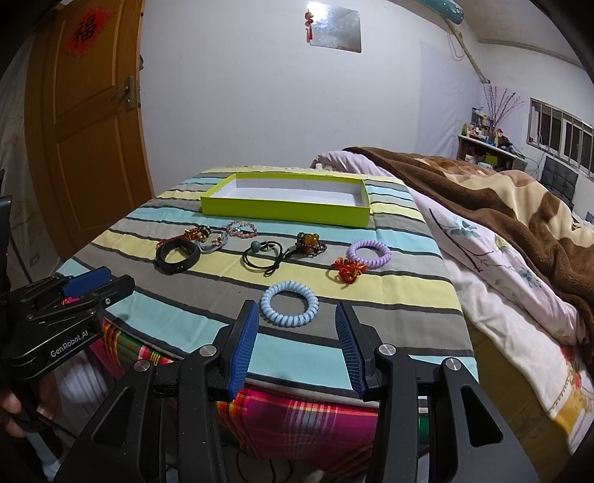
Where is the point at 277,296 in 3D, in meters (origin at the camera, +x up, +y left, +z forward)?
(-0.046, 0.018, 0.221)

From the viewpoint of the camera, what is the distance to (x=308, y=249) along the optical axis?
273 mm

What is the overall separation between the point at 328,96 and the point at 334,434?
1.655m

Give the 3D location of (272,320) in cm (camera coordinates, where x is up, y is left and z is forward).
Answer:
(-6.1, 2.0, 19.1)

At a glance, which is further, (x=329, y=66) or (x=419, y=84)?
(x=419, y=84)

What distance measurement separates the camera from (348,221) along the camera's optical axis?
33.1 centimetres

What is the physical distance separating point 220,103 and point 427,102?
169.7cm

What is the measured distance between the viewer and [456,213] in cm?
51.9

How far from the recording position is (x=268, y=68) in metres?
1.084

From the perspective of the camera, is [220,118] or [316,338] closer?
[316,338]

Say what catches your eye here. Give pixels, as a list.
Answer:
- shallow lime-green cardboard box (286, 201)
- pale-blue spiral hair tie (290, 304)

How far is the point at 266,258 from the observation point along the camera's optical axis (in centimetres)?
27.4

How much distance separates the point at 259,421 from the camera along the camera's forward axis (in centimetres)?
12.2

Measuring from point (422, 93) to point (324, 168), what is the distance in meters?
1.507

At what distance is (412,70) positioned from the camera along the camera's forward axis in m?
1.253

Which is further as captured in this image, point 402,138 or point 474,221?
point 402,138

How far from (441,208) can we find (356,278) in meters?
0.424

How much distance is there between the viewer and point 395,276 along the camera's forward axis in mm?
239
